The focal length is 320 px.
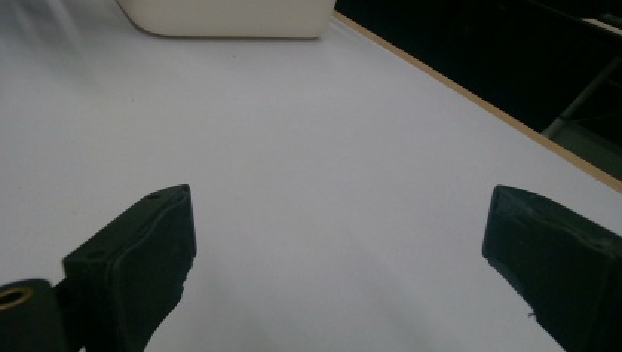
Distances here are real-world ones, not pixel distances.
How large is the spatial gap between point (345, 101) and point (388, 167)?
0.097 metres

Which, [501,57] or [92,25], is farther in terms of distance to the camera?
[501,57]

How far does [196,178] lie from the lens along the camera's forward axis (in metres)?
0.196

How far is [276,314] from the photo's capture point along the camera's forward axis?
14.9cm

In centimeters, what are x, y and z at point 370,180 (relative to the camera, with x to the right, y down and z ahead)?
(4.4, 0.3, 24.1)

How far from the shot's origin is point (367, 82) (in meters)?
0.374

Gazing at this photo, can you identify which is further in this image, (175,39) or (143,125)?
(175,39)

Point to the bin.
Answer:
[227,18]

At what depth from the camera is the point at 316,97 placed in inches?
12.41

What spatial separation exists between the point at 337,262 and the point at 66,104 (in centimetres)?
20.4

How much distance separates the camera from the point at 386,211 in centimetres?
22.0

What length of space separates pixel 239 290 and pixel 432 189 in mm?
169

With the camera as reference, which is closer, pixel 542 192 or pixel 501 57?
pixel 542 192

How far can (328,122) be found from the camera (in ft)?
0.936

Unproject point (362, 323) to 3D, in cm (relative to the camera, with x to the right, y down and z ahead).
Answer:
(2.5, 7.2, 15.7)

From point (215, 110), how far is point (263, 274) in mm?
145

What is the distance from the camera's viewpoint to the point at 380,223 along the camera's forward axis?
0.210m

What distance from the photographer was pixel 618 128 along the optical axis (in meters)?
1.320
